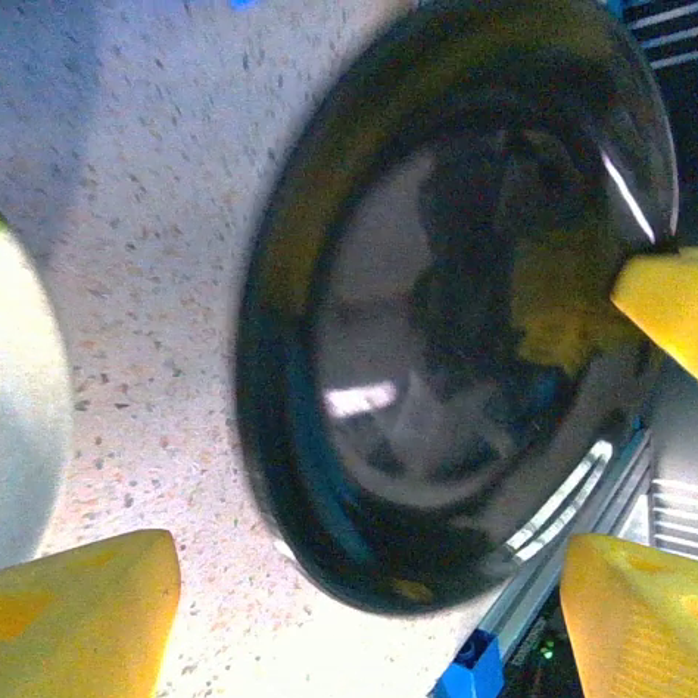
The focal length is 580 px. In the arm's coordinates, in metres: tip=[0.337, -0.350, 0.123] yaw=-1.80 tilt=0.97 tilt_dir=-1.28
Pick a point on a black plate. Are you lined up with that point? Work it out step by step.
Black plate: pixel (464, 295)
Going straight down, the gripper lands at: (272, 530)
Error right in the picture ≈ 0.065 m
Error up in the picture ≈ 0.046 m
Picture right, in the arm's axes = (cos(yaw), sin(yaw)) = (cos(-1.80), sin(-1.80)) = (-0.227, -0.974)
Picture up, in the arm's axes = (-sin(yaw), cos(yaw)) = (0.974, -0.227)
Move = error right * picture right + error up * picture up = 0.065 * (-0.227, -0.974) + 0.046 * (0.974, -0.227) = (0.030, -0.074) m
Target = tip + move = (0.337, -0.350) + (0.030, -0.074) = (0.367, -0.424) m
Distance to move = sqrt(0.030^2 + (-0.074)^2) = 0.080 m
Lined up (within 0.02 m)? 0.080 >= 0.02, so no
